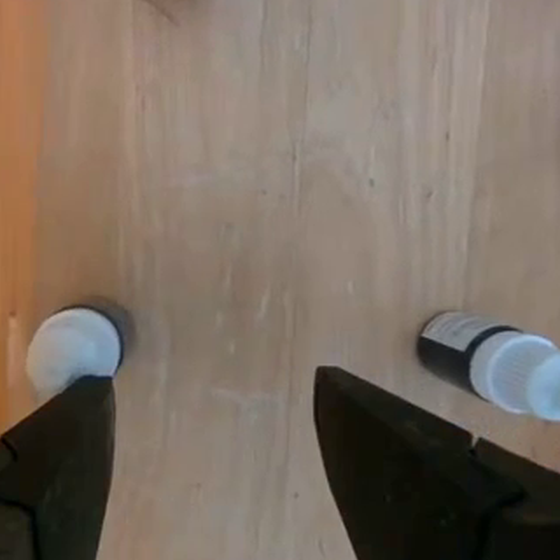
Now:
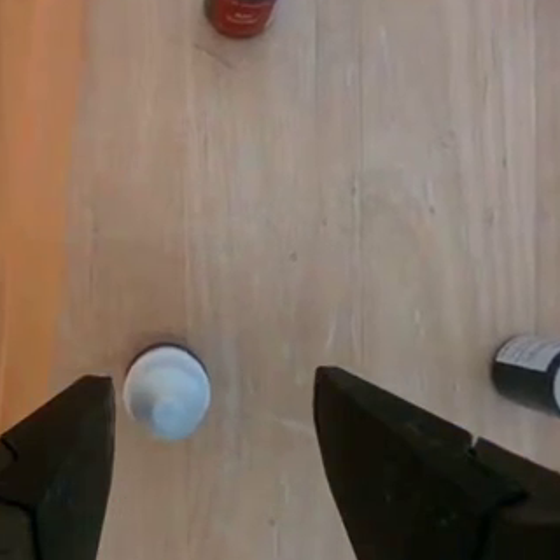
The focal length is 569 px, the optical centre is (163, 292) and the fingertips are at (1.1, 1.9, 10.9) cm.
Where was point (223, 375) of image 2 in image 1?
[155, 343]
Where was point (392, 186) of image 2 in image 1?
[334, 156]
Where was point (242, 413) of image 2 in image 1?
[173, 382]
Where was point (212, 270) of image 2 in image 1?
[147, 236]
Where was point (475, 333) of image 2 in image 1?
[404, 307]
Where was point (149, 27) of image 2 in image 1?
out of view
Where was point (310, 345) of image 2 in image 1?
[244, 314]
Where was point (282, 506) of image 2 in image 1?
[209, 473]
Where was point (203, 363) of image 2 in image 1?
[134, 330]
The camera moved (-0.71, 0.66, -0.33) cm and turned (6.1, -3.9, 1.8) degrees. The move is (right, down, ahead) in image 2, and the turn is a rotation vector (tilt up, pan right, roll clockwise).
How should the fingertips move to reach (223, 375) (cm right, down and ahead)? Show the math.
In image 1: (155, 343)
Lens distortion: small
Corrected for the turn = (155, 343) rotated by (-6.1, 3.9, -1.8) degrees = (197, 405)
Parallax in y = 405 - 375 = 30 px
Pixels from centre = 405 - 292 = 113 px
Depth = (focal length · move down - pixels from centre · move ahead) / parallax = (569 · 0.66 - 113 · (-0.33)) / 30 = (375.54 - (-37.29)) / 30 = 412.83 / 30 = 13.8 cm
Right of the camera = (x - centre x) · depth / focal length = (223 - 163) · 13.8 / 569 = 1.5 cm
Down from the camera = (y - centre y) · depth / focal length = (375 - 292) · 13.8 / 569 = 2.0 cm
From the fingertips = (right, down, depth) - fingertips = (1.5, 2.0, 13.8) - (1.1, 1.9, 10.9) = (0.4, 0.1, 2.9) cm
Is that point where the fingertips would close? no
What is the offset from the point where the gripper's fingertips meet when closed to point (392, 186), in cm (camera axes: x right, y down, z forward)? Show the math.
In image 1: (334, 156)
Lens distortion: small
Corrected for the turn = (334, 156) rotated by (-6.1, 3.9, -1.8) degrees = (370, 210)
Parallax in y = 210 - 186 = 24 px
Pixels from centre = 210 - 292 = -82 px
Depth = (focal length · move down - pixels from centre · move ahead) / parallax = (569 · 0.66 - (-82) · (-0.33)) / 24 = (375.54 - 27.06) / 24 = 348.48 / 24 = 14.5 cm
Right of the camera = (x - centre x) · depth / focal length = (392 - 163) · 14.5 / 569 = 5.8 cm
Down from the camera = (y - centre y) · depth / focal length = (186 - 292) · 14.5 / 569 = -2.7 cm
From the fingertips = (right, down, depth) - fingertips = (5.8, -2.7, 14.5) - (1.1, 1.9, 10.9) = (4.7, -4.6, 3.6) cm
Is that point where the fingertips would close? no
